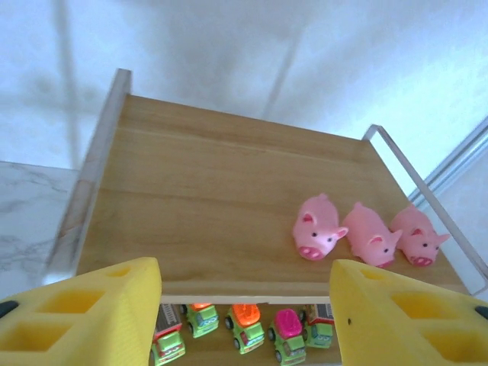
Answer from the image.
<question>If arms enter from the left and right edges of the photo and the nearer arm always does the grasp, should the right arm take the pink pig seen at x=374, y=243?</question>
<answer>yes</answer>
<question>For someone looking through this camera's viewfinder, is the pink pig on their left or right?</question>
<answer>right</answer>
